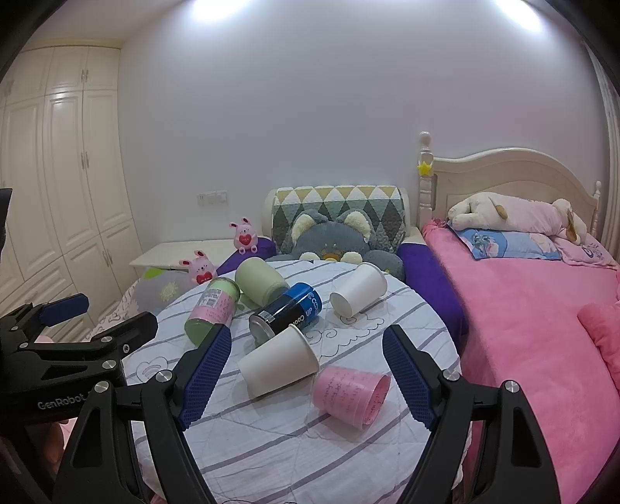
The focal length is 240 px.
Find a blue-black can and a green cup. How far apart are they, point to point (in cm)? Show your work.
Blue-black can: at (289, 310), depth ~ 33.7 cm
Green cup: at (260, 281), depth ~ 41.2 cm
Offset in the image plane ~ 6.7 cm
Depth offset = 41.2 - 33.7 = 7.5 cm
Distance = sqrt(offset in the image plane**2 + depth offset**2) = sqrt(6.7**2 + 7.5**2) = 10.1 cm
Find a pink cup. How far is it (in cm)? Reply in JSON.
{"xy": [351, 394], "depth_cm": 20.2}
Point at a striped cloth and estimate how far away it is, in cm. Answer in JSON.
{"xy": [279, 446], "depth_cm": 19.7}
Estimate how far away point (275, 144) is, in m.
1.168
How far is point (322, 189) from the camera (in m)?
1.169
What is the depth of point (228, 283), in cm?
41.4
